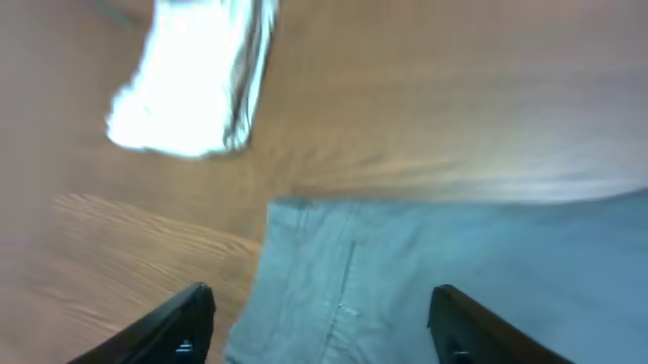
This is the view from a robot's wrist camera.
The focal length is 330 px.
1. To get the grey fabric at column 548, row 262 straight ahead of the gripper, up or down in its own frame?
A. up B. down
B
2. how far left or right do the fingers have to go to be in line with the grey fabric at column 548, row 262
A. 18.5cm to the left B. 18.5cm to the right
B
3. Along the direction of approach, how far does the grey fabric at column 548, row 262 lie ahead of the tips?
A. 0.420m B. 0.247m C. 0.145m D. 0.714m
C
